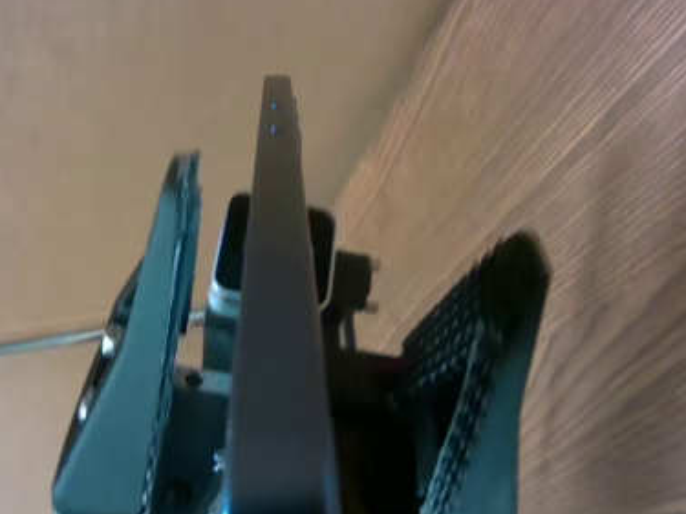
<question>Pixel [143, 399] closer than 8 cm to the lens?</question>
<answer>No</answer>
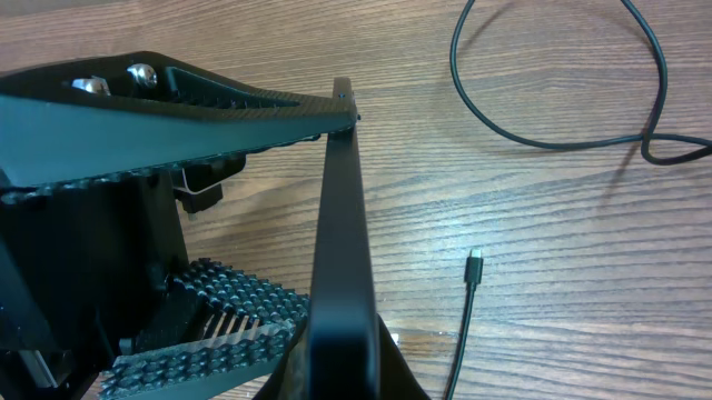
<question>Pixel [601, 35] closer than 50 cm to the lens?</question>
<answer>Yes</answer>
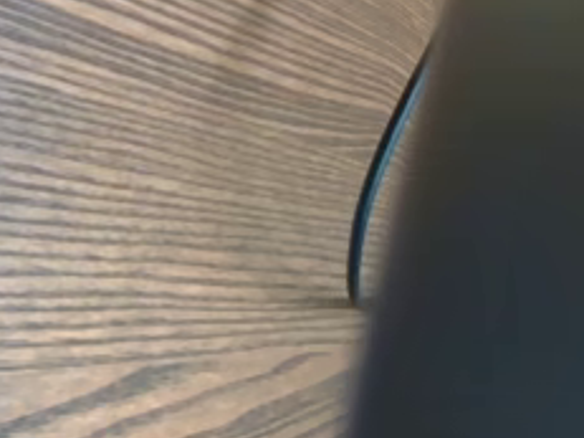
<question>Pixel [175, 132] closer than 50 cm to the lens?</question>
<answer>Yes</answer>
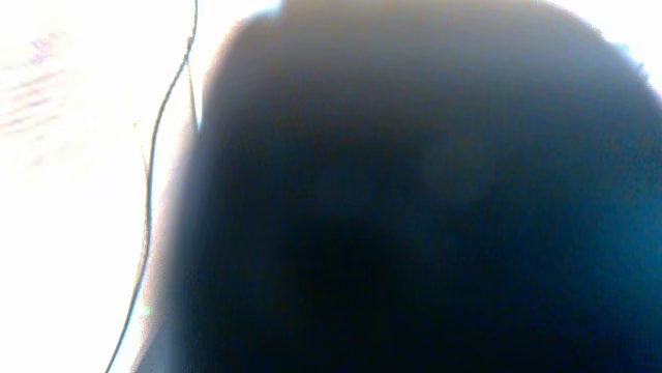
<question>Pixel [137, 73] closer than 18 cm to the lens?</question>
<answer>No</answer>
